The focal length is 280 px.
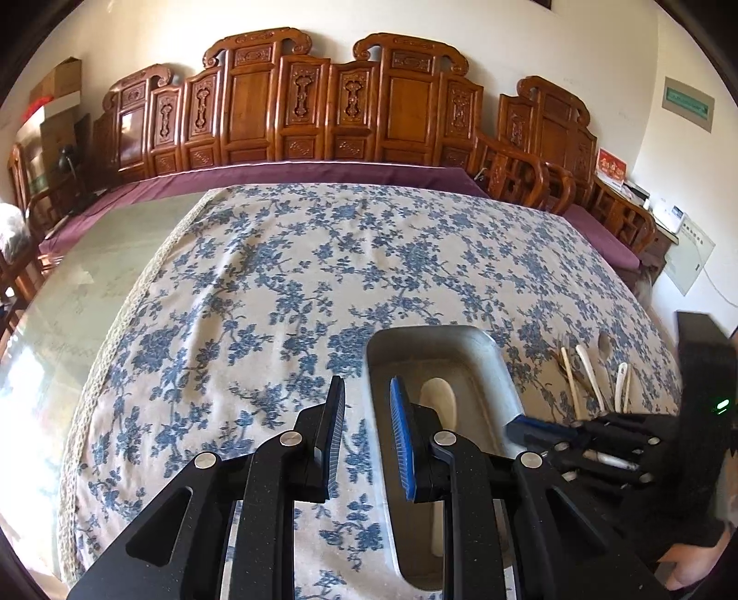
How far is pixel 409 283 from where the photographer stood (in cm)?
37.0

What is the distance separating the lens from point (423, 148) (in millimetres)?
1109

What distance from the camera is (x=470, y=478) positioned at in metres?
0.062

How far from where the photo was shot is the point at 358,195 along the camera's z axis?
56.6 cm

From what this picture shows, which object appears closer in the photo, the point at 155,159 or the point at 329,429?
the point at 329,429

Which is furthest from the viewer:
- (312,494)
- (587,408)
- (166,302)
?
(166,302)

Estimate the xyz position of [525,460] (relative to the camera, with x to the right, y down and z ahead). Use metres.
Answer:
(0.045, 0.042, 0.064)

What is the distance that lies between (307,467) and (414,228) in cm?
46.9

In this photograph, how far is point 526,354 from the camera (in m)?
0.307

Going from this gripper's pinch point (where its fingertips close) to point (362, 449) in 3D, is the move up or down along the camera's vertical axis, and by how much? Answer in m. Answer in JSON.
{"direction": "down", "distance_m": 0.079}

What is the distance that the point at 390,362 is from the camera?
0.273 metres

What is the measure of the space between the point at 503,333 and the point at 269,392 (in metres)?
0.280

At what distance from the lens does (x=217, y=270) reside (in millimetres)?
358

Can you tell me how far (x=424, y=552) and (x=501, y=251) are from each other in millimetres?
477

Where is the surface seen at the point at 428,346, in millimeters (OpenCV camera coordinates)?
(58, 31, 269)

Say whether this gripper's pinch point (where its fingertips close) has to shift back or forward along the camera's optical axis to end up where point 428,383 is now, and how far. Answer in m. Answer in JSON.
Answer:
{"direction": "forward", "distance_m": 0.122}

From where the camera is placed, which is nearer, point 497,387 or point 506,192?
point 497,387

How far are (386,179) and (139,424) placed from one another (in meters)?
1.007

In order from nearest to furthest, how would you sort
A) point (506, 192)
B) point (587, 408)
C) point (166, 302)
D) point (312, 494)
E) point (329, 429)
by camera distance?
point (312, 494)
point (329, 429)
point (587, 408)
point (166, 302)
point (506, 192)

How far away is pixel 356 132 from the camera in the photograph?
105.5 centimetres

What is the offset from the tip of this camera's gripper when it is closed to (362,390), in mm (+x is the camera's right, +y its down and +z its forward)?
(-6, 36, 128)

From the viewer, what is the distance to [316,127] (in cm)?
102.7

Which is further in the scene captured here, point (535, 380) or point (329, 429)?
point (535, 380)

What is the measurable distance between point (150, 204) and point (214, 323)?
0.526 m

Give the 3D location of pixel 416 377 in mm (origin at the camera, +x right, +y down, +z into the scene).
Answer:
(47, 62, 271)

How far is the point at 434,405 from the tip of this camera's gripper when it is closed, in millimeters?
130

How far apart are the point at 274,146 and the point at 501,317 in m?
1.187
